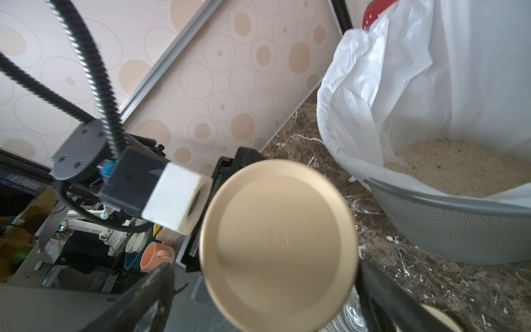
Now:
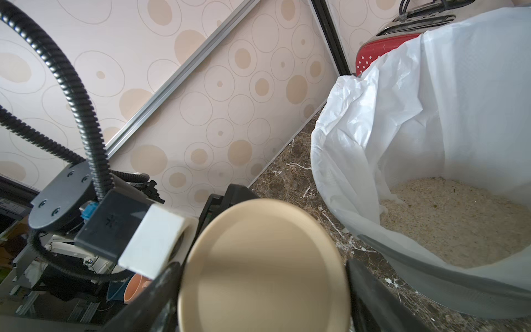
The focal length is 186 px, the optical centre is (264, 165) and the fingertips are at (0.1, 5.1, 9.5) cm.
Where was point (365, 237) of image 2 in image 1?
[371, 179]
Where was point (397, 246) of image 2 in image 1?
[401, 184]
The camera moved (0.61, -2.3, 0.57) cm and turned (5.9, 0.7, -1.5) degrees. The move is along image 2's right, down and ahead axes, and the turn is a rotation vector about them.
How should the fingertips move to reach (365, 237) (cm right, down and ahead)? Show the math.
In image 1: (371, 179)
Lens distortion: small, but non-square pixels can throw off triangulation
Depth ≈ 14.6 cm
Right of the camera ≈ 7.9 cm
Down from the camera ≈ 5.3 cm
From the fingertips = (right, down, depth) - fingertips = (7.9, 5.3, 14.6) - (0.1, 5.1, 9.5) = (7.8, 0.2, 5.1) cm
Between the fingers? no
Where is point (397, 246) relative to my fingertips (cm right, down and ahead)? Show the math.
In image 1: (401, 184)
Lens distortion: small, but non-square pixels can throw off triangulation
Depth ≈ 12.8 cm
Right of the camera ≈ 9.2 cm
Down from the camera ≈ 5.2 cm
From the fingertips = (right, down, depth) - fingertips = (9.2, 5.2, 12.8) - (0.1, 5.1, 9.5) = (9.1, 0.1, 3.3) cm
Between the fingers? no
